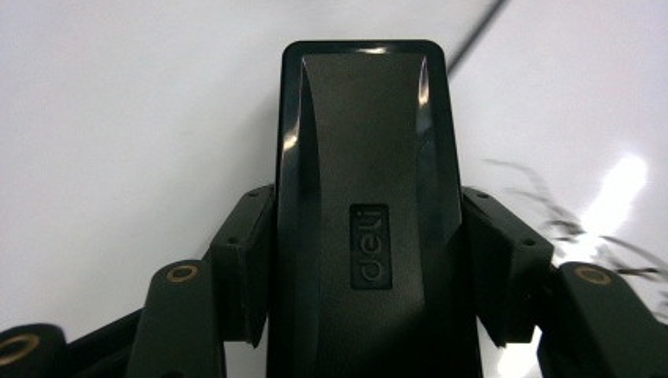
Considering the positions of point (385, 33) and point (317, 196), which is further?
point (385, 33)

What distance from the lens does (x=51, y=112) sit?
0.150 m

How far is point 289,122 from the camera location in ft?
0.291

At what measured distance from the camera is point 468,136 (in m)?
0.127

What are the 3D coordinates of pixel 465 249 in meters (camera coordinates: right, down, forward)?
(0.030, 0.014, 0.079)

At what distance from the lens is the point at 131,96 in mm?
149

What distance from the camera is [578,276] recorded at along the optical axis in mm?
62

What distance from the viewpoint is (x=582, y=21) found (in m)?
0.137

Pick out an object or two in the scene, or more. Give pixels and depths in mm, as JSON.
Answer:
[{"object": "black eraser", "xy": [366, 205], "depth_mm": 81}]

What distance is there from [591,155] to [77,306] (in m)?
0.192

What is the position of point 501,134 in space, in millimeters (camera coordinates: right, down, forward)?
(62, -20, 126)

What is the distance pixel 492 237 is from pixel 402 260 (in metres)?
0.020

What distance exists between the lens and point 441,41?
143mm

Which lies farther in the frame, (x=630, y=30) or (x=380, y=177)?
(x=630, y=30)

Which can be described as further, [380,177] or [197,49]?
[197,49]

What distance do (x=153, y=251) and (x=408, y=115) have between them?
10.4 cm

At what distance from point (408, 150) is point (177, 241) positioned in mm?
92

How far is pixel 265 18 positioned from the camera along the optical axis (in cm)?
15.6
